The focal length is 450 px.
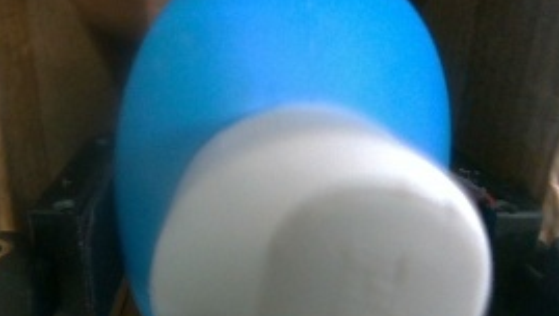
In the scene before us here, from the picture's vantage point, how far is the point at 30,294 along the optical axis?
58 millimetres

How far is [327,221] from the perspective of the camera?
5.6cm

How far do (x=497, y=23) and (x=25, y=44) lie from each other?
0.329 ft

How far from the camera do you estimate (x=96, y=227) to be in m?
0.072

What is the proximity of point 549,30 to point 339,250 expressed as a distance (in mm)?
67

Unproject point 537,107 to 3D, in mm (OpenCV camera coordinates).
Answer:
(49, -10, 93)

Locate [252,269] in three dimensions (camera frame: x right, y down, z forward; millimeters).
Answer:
(-3, 14, 56)

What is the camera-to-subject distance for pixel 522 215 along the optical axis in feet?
0.249

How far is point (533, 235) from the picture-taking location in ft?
0.253

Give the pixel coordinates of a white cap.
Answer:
(287,140)

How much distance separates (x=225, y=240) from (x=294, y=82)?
2.8 centimetres

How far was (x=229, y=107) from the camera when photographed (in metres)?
0.070

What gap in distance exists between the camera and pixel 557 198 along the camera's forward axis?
76mm

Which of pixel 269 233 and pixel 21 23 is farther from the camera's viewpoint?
pixel 21 23

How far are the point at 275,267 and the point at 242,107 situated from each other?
0.026 metres

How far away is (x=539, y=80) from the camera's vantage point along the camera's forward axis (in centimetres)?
9.6
